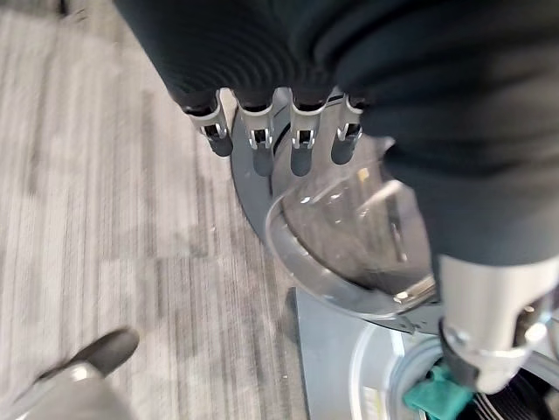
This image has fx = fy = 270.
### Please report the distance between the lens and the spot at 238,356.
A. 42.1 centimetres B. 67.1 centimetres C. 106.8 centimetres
B

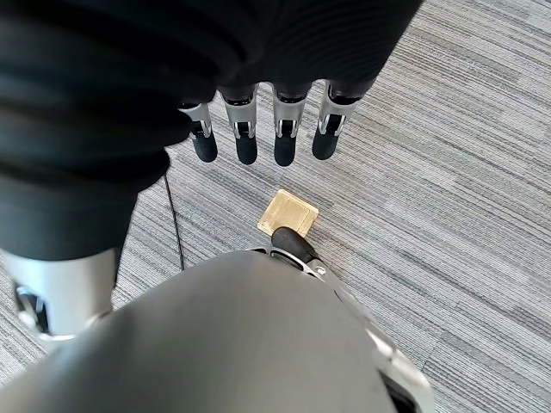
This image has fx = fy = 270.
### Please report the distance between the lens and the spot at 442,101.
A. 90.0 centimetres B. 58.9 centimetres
B

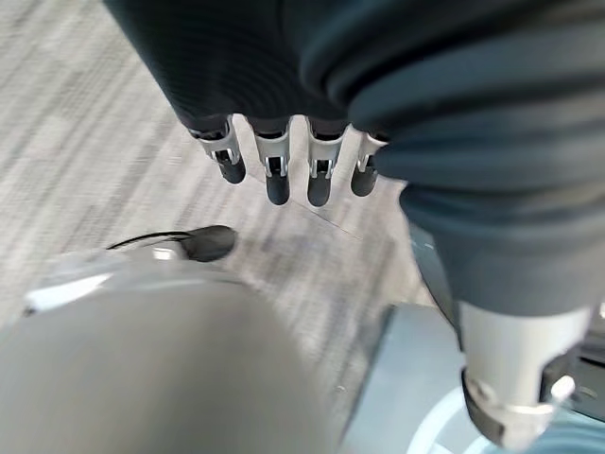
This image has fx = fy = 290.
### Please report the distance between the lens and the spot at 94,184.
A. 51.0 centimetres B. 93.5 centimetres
A

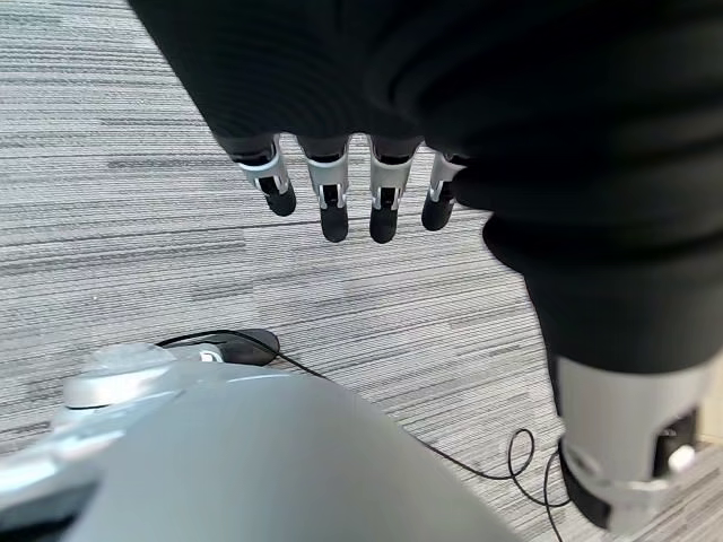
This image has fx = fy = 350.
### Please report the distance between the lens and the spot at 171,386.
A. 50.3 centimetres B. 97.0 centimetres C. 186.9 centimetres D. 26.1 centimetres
D

